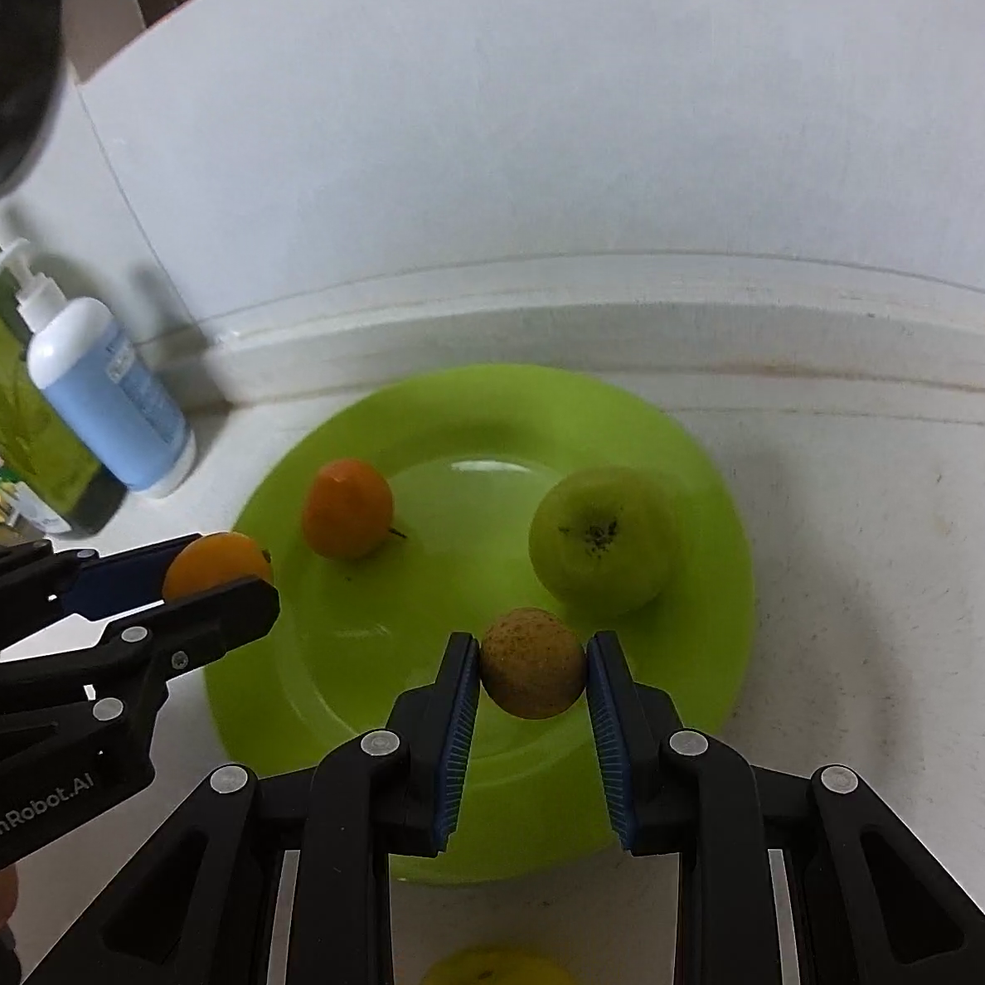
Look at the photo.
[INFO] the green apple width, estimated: 5 cm
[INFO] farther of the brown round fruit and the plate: the plate
